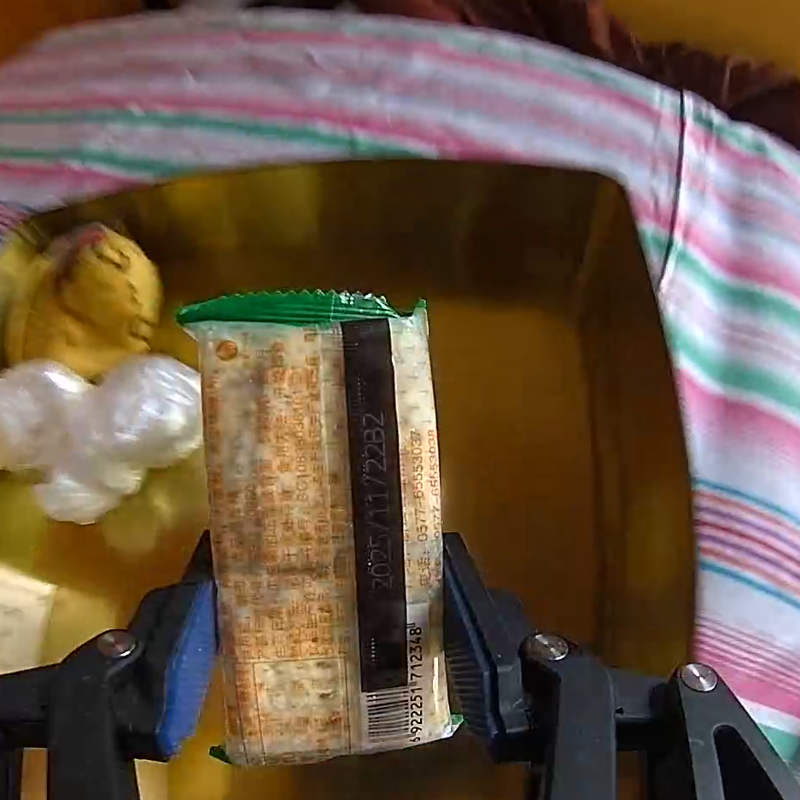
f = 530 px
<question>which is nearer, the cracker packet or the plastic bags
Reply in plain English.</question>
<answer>I'd say the cracker packet.</answer>
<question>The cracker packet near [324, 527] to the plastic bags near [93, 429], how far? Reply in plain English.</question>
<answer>My estimate is 0.113 m.</answer>
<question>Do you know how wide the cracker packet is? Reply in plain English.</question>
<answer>Just about 0.047 m.</answer>
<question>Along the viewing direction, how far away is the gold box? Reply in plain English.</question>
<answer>The depth is 0.156 m.</answer>
